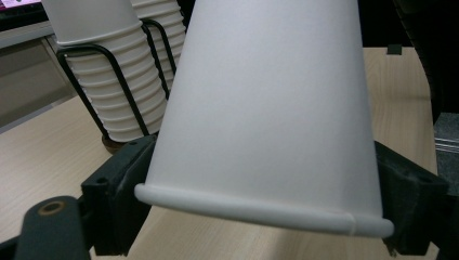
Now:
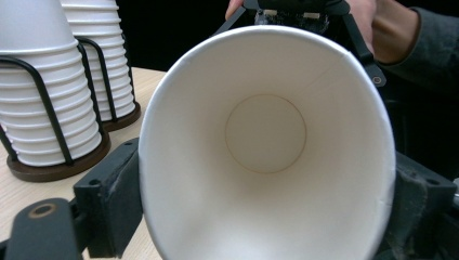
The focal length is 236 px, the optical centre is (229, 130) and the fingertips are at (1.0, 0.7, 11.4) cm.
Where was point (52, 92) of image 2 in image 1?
[126, 73]
